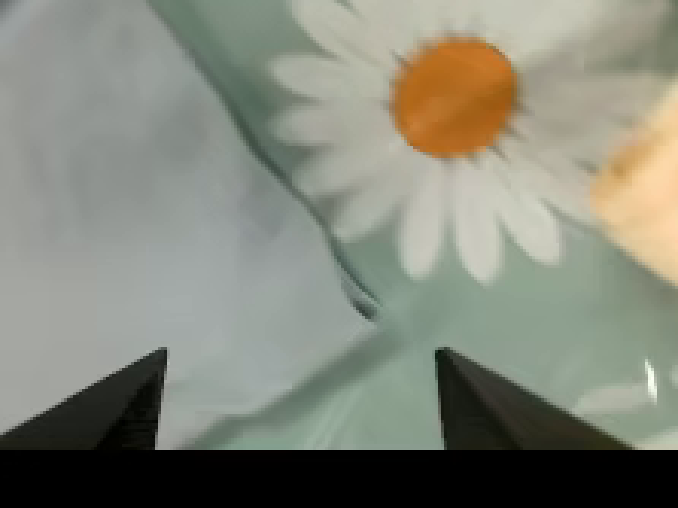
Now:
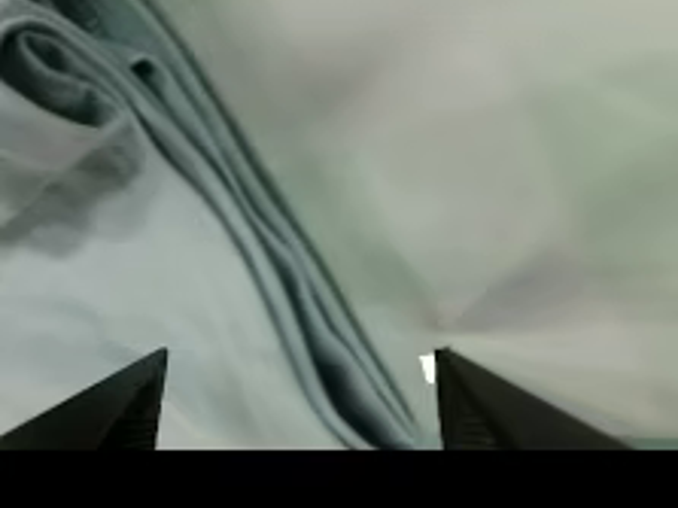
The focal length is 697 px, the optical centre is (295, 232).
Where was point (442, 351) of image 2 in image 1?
on the gripper
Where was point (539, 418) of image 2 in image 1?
on the gripper
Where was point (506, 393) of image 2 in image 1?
on the gripper
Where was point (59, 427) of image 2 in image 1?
on the gripper
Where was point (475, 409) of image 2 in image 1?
on the gripper
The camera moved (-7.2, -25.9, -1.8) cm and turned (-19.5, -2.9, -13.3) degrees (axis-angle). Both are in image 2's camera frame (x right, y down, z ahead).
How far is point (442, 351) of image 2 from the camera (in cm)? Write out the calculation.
Same point in image 1: it moves with the camera, so can't triangulate
Depth ≈ 19.2 cm
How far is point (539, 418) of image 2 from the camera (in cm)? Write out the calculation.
Same point in image 1: it moves with the camera, so can't triangulate
Depth ≈ 14.6 cm
